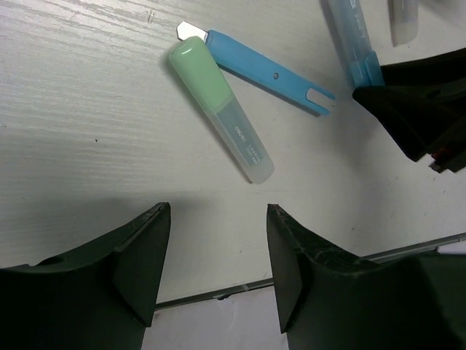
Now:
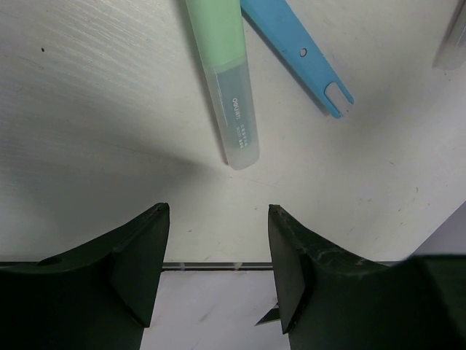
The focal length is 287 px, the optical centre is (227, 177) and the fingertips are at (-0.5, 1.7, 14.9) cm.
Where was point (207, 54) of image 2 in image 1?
[204, 102]
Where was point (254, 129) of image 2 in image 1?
[261, 145]
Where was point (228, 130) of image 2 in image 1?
[240, 153]
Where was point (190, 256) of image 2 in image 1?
[249, 276]
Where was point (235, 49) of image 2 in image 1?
[223, 91]
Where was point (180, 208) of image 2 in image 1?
[225, 232]
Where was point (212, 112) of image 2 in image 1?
[223, 143]
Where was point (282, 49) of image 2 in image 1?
[258, 80]
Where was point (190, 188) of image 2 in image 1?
[227, 212]
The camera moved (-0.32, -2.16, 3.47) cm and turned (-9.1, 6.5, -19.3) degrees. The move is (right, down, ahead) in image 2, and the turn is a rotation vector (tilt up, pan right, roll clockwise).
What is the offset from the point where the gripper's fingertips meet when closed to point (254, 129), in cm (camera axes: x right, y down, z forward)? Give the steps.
Same point in image 1: (261, 145)
Lens distortion: small
With the camera's turn undone = (261, 145) rotated by (9.1, -6.5, 19.3) degrees = (246, 107)
Shift in y = 107 - 129 = -22 px
Pixels from centre = 107 - 177 = -70 px
Depth = (focal length * move down - pixels from centre * move ahead) / shift = (287 * (-2.16) - (-70) * 3.47) / (-22) = (-619.92 - (-242.9)) / (-22) = -377.02 / (-22) = 17.1 cm
Right of the camera = (x - centre x) * depth / focal length = (254 - 227) * 17.1 / 287 = 1.6 cm
Down from the camera = (y - centre y) * depth / focal length = (129 - 177) * 17.1 / 287 = -2.9 cm
Offset = (right, down, depth) - fingertips = (1.6, -2.9, 17.1) - (-0.5, 1.7, 14.9) = (2.1, -4.6, 2.2) cm
Between the fingers? no
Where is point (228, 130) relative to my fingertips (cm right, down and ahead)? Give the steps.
Same point in image 1: (240, 153)
Lens distortion: small
With the camera's turn undone = (240, 153) rotated by (9.1, -6.5, 19.3) degrees = (223, 107)
Shift in y = 107 - 130 = -23 px
Pixels from centre = 107 - 177 = -70 px
Depth = (focal length * move down - pixels from centre * move ahead) / shift = (287 * (-2.16) - (-70) * 3.47) / (-23) = (-619.92 - (-242.9)) / (-23) = -377.02 / (-23) = 16.4 cm
Right of the camera = (x - centre x) * depth / focal length = (228 - 227) * 16.4 / 287 = 0.1 cm
Down from the camera = (y - centre y) * depth / focal length = (130 - 177) * 16.4 / 287 = -2.7 cm
Offset = (right, down, depth) - fingertips = (0.1, -2.7, 16.4) - (-0.5, 1.7, 14.9) = (0.6, -4.4, 1.5) cm
Between the fingers? no
